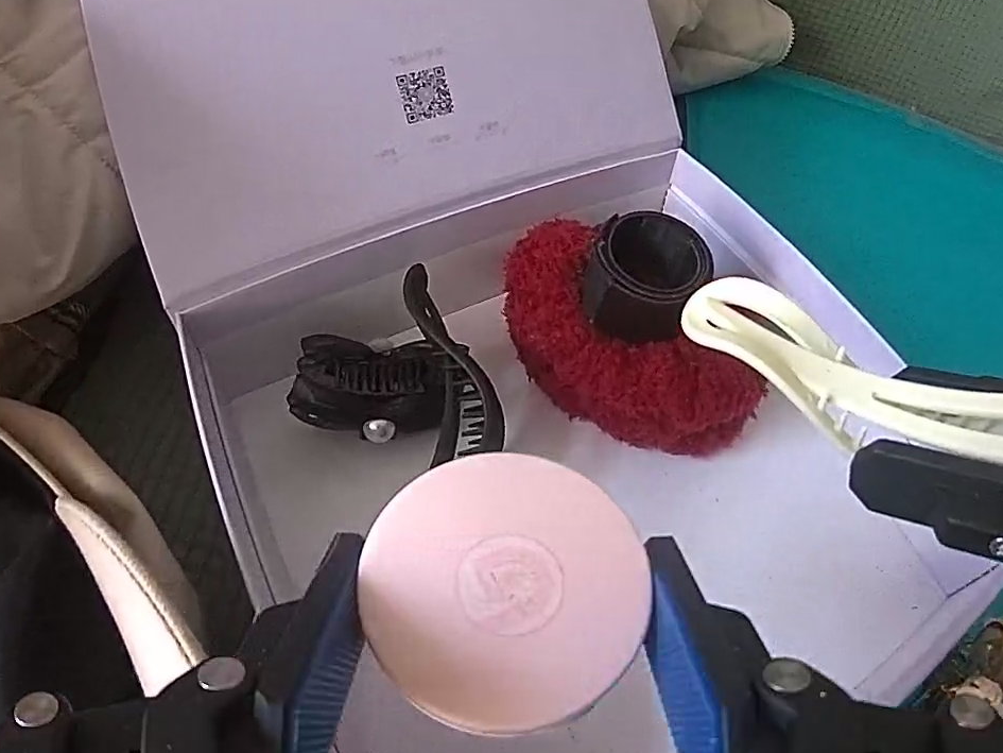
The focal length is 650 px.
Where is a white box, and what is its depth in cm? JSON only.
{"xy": [252, 29], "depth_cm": 19.4}
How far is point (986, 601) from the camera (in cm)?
15.5
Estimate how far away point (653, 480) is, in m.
0.239
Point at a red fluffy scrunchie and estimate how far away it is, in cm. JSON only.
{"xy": [676, 398], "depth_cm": 21.3}
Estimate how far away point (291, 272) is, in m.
0.222
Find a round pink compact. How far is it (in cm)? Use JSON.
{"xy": [505, 580], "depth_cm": 10.4}
